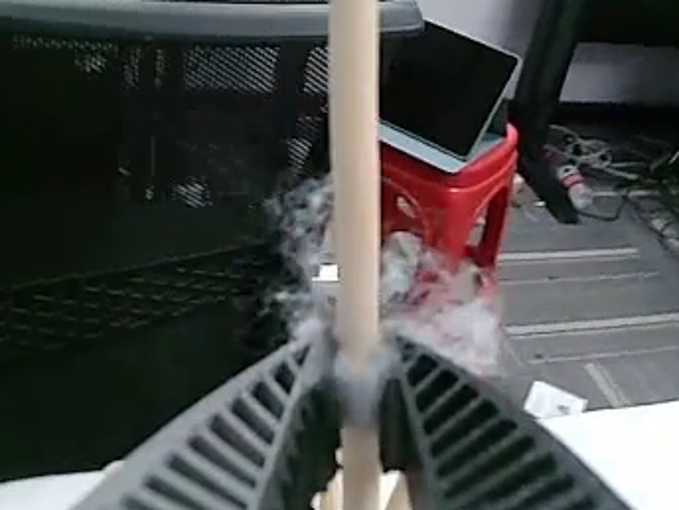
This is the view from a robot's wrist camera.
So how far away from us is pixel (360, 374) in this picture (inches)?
The z-distance from the camera to pixel (360, 374) is 4.9 inches.
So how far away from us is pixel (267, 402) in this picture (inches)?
The z-distance from the camera to pixel (267, 402) is 4.4 inches.
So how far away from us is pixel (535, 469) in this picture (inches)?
The z-distance from the camera to pixel (535, 469) is 3.8 inches.
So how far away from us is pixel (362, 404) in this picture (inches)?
The z-distance from the camera to pixel (362, 404) is 4.9 inches.
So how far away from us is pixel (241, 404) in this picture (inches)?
The z-distance from the camera to pixel (241, 404) is 4.3 inches.
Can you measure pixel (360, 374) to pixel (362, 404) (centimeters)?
The segment joining pixel (360, 374) and pixel (362, 404) has a length of 0.4 centimeters.
